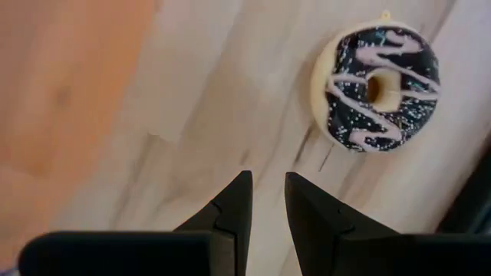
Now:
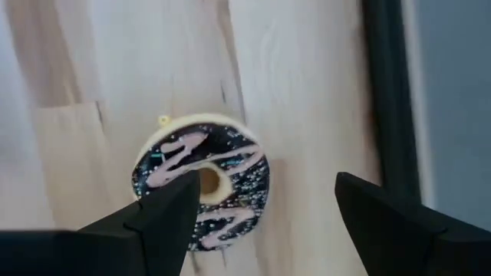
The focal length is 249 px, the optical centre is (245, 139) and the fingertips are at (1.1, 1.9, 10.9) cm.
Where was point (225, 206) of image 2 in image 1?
[387, 117]
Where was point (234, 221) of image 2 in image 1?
[384, 133]
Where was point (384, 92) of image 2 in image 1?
out of view
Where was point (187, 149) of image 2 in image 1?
[402, 49]
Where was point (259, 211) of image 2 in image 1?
[403, 141]
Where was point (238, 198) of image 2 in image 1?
[400, 118]
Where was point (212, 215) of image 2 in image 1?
[375, 117]
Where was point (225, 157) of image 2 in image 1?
[417, 79]
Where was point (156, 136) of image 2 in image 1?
[380, 22]
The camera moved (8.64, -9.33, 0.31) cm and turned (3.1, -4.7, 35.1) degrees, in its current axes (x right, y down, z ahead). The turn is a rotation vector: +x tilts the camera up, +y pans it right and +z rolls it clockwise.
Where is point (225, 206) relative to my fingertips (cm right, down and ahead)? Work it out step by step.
Same point in image 1: (387, 117)
Lens distortion: small
Corrected for the turn = (387, 117) rotated by (-3.1, 4.7, -35.1) degrees = (376, 43)
Disparity in y = 43 − 206 = -163 px
Pixels from centre = 43 − 139 = -96 px
Depth = (focal length × move down − pixels from centre × move ahead) / disparity = (249 × (-9.33) − (-96) × 0.31) / (-163) = (-2323.17 − (-29.76)) / (-163) = -2293.41 / (-163) = 14.1 cm
Right of the camera = (x − centre x) × depth / focal length = (225 − 245) × 14.1 / 249 = -1.1 cm
Down from the camera = (y − centre y) × depth / focal length = (206 − 139) × 14.1 / 249 = 3.8 cm
From the fingertips = (right, down, depth) − fingertips = (-1.1, 3.8, 14.1) − (1.1, 1.9, 10.9) = (-2.2, 1.9, 3.2) cm
Between the fingers? no
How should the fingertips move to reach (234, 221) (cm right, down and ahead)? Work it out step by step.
Same point in image 1: (384, 133)
Lens distortion: small
Corrected for the turn = (384, 133) rotated by (-3.1, 4.7, -35.1) degrees = (383, 58)
Disparity in y = 58 − 221 = -163 px
Pixels from centre = 58 − 139 = -81 px
Depth = (focal length × move down − pixels from centre × move ahead) / disparity = (249 × (-9.33) − (-81) × 0.31) / (-163) = (-2323.17 − (-25.11)) / (-163) = -2298.06 / (-163) = 14.1 cm
Right of the camera = (x − centre x) × depth / focal length = (234 − 245) × 14.1 / 249 = -0.6 cm
Down from the camera = (y − centre y) × depth / focal length = (221 − 139) × 14.1 / 249 = 4.6 cm
From the fingertips = (right, down, depth) − fingertips = (-0.6, 4.6, 14.1) − (1.1, 1.9, 10.9) = (-1.7, 2.7, 3.2) cm
Between the fingers? no
